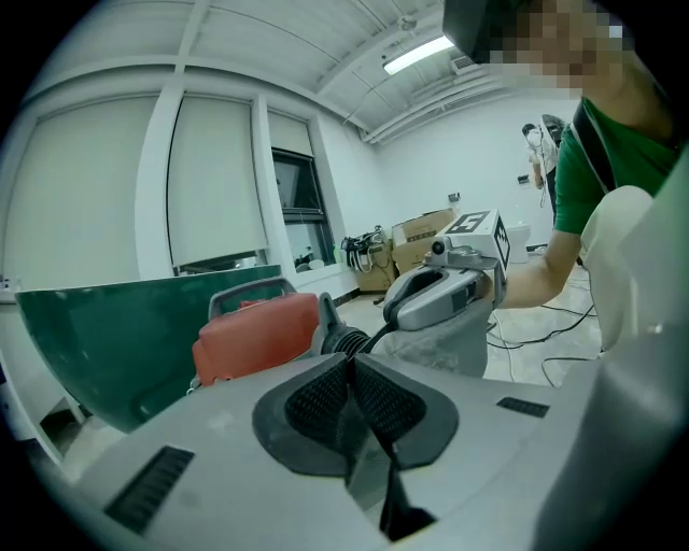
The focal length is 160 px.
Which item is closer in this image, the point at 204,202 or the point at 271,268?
the point at 271,268

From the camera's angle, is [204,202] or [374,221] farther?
[374,221]

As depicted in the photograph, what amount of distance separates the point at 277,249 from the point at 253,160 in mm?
966

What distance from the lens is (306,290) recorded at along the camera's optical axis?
56.22 inches

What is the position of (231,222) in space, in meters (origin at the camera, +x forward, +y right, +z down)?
(1.152, -0.964, -0.435)

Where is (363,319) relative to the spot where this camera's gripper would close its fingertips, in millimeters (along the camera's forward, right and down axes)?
(1100, 108, 287)

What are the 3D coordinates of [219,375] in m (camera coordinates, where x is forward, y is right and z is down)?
(0.136, -0.143, 0.112)

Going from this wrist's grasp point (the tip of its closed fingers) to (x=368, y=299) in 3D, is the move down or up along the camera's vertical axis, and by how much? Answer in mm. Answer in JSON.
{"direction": "down", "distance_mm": 207}

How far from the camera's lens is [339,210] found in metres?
1.861

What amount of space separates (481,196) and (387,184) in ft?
5.387

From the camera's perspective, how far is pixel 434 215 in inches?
46.00

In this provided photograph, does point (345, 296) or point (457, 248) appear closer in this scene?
point (457, 248)

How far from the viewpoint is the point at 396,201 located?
2.760 m

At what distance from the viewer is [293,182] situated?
1743 mm

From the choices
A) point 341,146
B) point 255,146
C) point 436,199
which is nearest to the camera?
point 255,146

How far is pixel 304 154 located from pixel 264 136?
25.74 inches

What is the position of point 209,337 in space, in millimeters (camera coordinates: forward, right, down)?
(137, -149, 68)

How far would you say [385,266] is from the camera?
152.0cm

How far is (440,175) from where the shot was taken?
221.2 centimetres

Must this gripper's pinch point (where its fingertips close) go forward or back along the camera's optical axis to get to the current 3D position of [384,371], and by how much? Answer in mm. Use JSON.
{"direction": "back", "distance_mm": 30}

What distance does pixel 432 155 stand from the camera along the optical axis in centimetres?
218.9

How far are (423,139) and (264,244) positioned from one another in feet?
9.921

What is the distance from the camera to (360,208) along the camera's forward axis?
2.125m

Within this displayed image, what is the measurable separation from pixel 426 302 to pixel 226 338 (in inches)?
7.97

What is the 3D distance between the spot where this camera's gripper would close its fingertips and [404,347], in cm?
4.7

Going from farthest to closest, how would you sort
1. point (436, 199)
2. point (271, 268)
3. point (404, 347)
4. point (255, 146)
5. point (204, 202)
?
point (436, 199) → point (255, 146) → point (204, 202) → point (271, 268) → point (404, 347)

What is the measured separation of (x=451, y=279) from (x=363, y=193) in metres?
2.394
